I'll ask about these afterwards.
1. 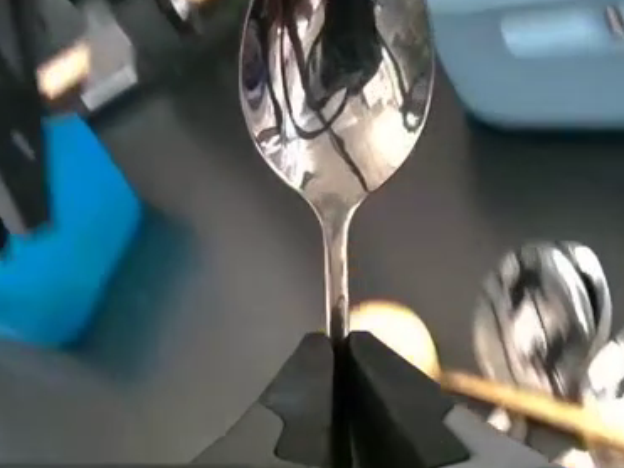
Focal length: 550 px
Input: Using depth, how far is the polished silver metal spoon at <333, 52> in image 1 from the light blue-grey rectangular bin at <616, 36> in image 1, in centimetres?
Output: about 14.0 centimeters
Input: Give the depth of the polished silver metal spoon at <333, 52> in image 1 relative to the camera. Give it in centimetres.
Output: about 10.8 centimeters
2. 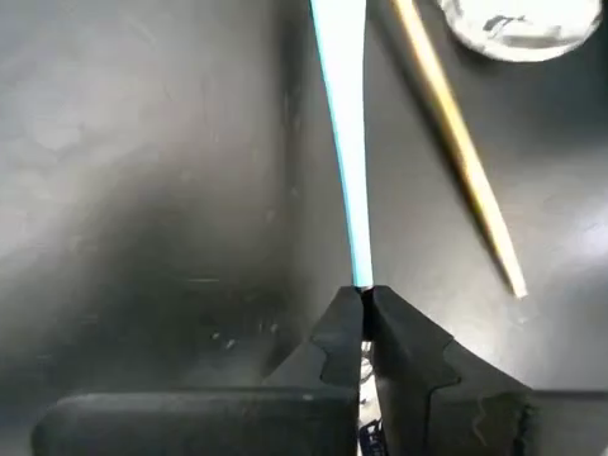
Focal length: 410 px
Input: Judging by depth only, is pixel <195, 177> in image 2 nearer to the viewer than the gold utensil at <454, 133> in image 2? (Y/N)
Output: Y
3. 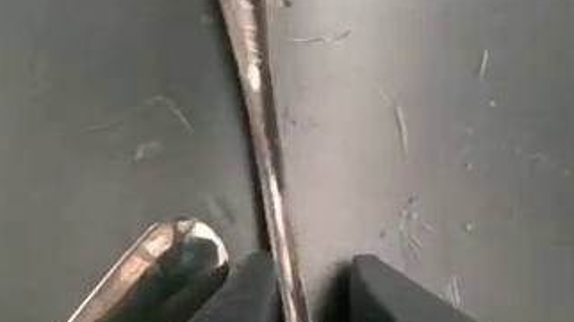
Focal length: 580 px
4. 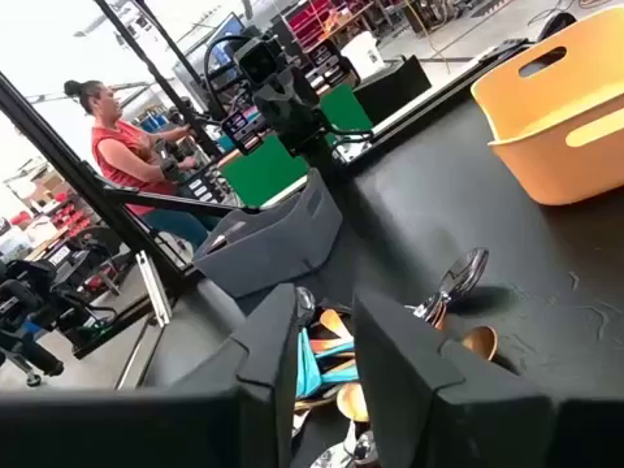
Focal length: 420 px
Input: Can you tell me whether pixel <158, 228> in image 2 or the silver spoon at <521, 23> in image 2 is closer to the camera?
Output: pixel <158, 228> in image 2
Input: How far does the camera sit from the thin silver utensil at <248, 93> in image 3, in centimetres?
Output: about 10.6 centimeters
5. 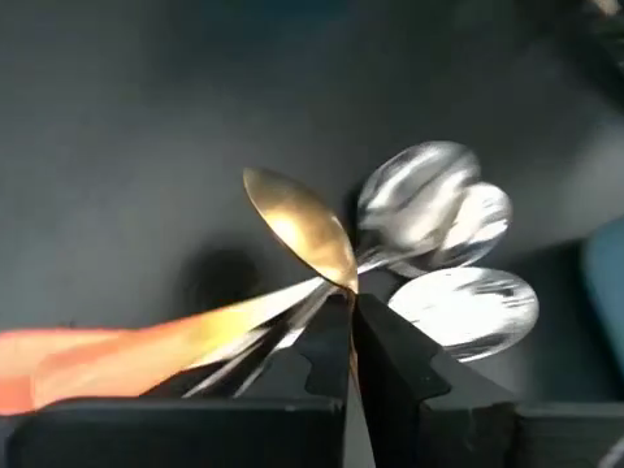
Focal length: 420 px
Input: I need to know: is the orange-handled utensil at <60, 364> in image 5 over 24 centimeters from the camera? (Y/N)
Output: N
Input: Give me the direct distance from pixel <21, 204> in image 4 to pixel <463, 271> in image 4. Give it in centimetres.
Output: about 392.7 centimeters
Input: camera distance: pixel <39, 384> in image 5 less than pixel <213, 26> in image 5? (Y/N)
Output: Y
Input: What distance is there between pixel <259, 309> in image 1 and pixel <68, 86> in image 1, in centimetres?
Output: about 35.2 centimeters
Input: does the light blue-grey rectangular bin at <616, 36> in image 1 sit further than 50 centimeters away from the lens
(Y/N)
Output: N
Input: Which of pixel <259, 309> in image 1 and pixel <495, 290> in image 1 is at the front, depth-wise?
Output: pixel <495, 290> in image 1
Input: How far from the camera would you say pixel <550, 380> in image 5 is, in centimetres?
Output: about 18.1 centimeters
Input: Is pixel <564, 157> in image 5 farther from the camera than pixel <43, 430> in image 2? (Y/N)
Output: Y
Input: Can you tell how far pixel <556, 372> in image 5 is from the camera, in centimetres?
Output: about 18.5 centimeters
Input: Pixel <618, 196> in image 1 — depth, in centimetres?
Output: about 21.7 centimeters
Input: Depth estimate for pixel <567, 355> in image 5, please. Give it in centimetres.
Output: about 19.3 centimeters
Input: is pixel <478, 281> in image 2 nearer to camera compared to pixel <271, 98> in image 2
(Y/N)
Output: N
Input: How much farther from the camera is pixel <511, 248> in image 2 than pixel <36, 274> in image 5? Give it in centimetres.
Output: 5.2 centimeters
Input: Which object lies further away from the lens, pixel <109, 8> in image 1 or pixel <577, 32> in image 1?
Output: pixel <109, 8> in image 1
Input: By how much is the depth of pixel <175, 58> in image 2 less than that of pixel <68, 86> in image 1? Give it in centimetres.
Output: 38.6 centimeters
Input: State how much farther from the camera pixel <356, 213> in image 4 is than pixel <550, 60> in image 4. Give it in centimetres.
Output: about 11.7 centimeters
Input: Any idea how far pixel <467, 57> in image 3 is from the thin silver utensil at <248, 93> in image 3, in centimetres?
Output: about 4.8 centimeters
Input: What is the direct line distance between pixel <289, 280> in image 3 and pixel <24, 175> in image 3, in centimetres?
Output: about 5.3 centimeters
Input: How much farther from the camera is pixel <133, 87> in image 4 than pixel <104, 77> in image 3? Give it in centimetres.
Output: 372.9 centimeters
